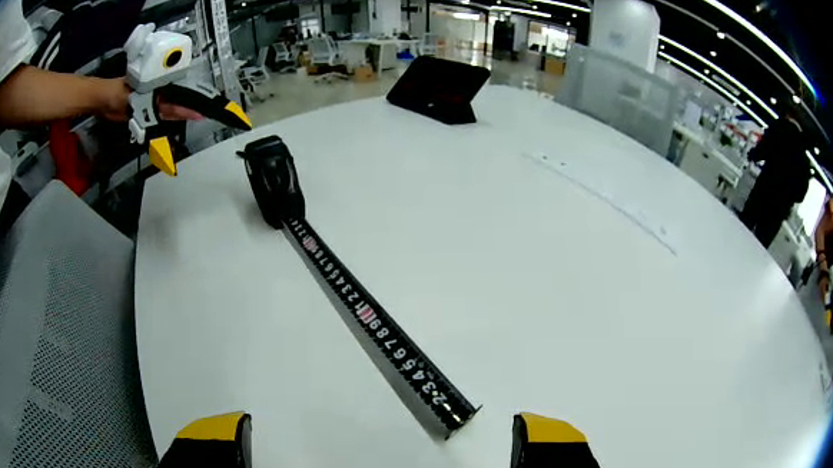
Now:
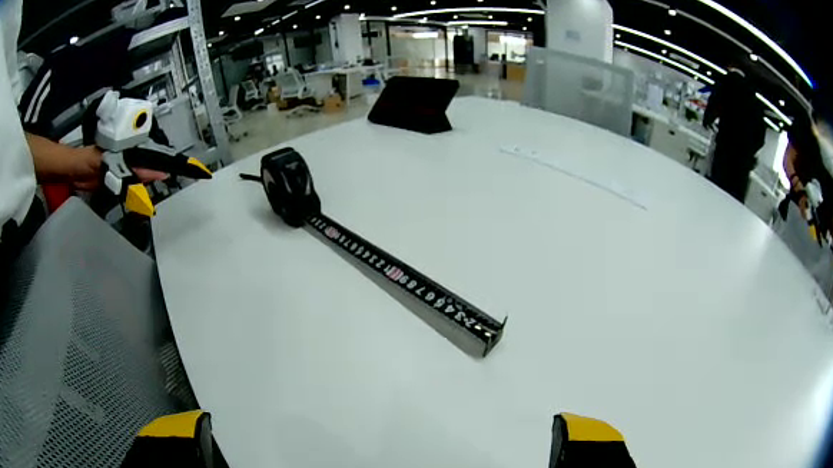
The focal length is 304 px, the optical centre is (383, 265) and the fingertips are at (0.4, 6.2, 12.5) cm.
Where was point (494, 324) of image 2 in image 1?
[467, 407]
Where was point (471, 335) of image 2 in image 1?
[435, 417]
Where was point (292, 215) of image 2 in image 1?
[271, 216]
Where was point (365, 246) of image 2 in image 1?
[341, 271]
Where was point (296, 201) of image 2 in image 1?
[277, 200]
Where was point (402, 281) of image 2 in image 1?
[373, 326]
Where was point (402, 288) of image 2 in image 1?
[371, 336]
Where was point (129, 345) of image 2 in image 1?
[98, 341]
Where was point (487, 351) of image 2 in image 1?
[450, 434]
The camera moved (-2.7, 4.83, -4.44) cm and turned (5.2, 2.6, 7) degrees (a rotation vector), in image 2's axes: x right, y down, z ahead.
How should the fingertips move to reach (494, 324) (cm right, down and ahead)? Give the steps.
Match in image 1: (467, 407)
Lens distortion: significant, but it mostly cancels in the depth
Corrected for the turn = (467, 407) rotated by (-5.2, -2.6, -7) degrees = (475, 429)
Parallax in y = 429 - 324 = 105 px
Pixels from centre = 429 - 265 = 164 px
Depth = (focal length · move down - pixels from centre · move ahead) / parallax = (304 · 4.83 - 164 · (-4.44)) / 105 = (1468.32 - (-728.16)) / 105 = 2196.48 / 105 = 20.9 cm
Right of the camera ≈ 8.2 cm
Down from the camera ≈ 4.4 cm
Offset = (right, down, depth) - fingertips = (8.2, 4.4, 20.9) - (0.4, 6.2, 12.5) = (7.8, -1.8, 8.4) cm
Is that point where the fingertips would close? no
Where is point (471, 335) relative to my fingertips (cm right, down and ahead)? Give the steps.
Match in image 1: (435, 417)
Lens distortion: too large to triangulate
Estimated depth ≈ 20.1 cm
Right of the camera ≈ 6.1 cm
Down from the camera ≈ 4.9 cm
Offset = (right, down, depth) - fingertips = (6.1, 4.9, 20.1) - (0.4, 6.2, 12.5) = (5.7, -1.3, 7.6) cm
Is that point where the fingertips would close? no
